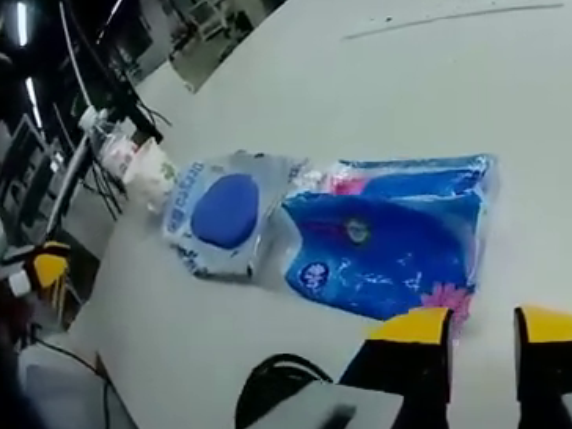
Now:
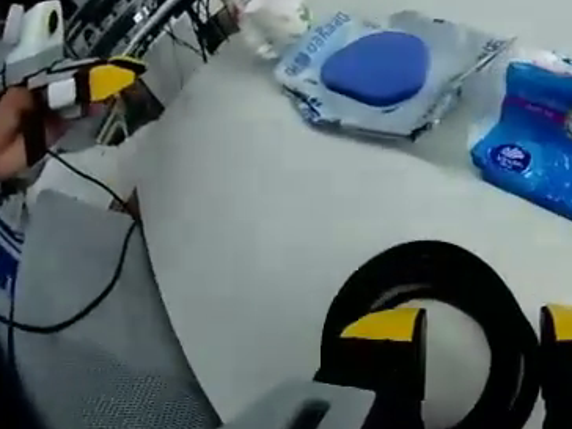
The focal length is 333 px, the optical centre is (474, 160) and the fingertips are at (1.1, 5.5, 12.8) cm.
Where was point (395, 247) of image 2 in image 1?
[261, 363]
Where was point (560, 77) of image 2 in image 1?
[328, 197]
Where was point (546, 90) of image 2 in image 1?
[323, 210]
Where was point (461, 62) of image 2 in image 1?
[275, 193]
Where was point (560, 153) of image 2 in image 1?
[347, 261]
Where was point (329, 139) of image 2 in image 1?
[206, 283]
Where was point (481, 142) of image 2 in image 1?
[292, 266]
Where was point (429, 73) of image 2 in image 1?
[259, 208]
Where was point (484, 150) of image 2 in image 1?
[296, 272]
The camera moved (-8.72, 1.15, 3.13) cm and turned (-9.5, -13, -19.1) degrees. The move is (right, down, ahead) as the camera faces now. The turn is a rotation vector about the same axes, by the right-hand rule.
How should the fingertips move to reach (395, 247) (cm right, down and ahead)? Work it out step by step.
Match in image 1: (261, 363)
Lens distortion: too large to triangulate
Depth ≈ 15.7 cm
Right of the camera ≈ -3.9 cm
Down from the camera ≈ 4.3 cm
Offset = (right, down, depth) − fingertips = (-3.9, 4.3, 15.7) − (1.1, 5.5, 12.8) = (-5.0, -1.2, 2.9) cm
Between the fingers? no
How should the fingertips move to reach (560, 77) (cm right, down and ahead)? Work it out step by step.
Match in image 1: (328, 197)
Lens distortion: too large to triangulate
Depth ≈ 16.0 cm
Right of the camera ≈ 4.3 cm
Down from the camera ≈ -4.2 cm
Offset = (right, down, depth) − fingertips = (4.3, -4.2, 16.0) − (1.1, 5.5, 12.8) = (3.2, -9.7, 3.2) cm
Between the fingers? no
